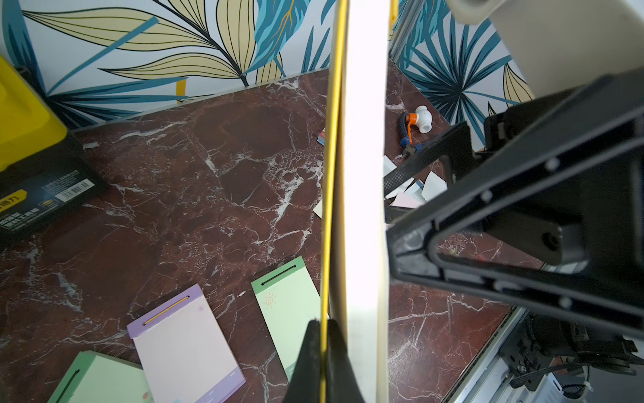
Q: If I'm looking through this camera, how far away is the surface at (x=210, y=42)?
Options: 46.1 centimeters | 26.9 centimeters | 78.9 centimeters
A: 46.1 centimeters
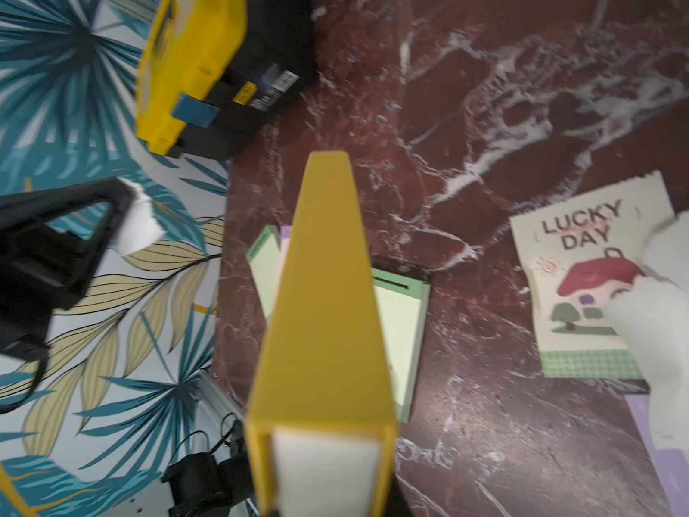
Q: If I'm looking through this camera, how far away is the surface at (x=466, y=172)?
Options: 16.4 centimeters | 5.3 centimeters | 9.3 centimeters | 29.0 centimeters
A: 29.0 centimeters
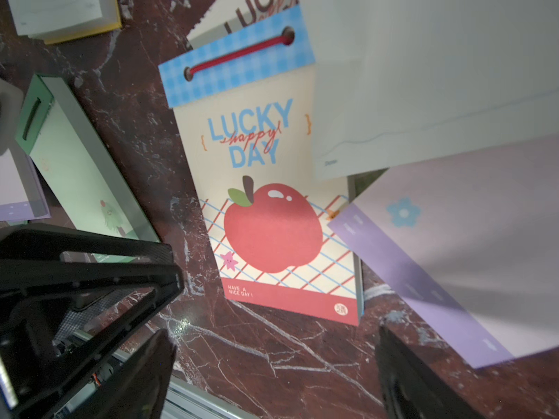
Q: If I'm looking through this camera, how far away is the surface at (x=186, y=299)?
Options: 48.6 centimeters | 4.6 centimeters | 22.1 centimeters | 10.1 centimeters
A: 22.1 centimeters
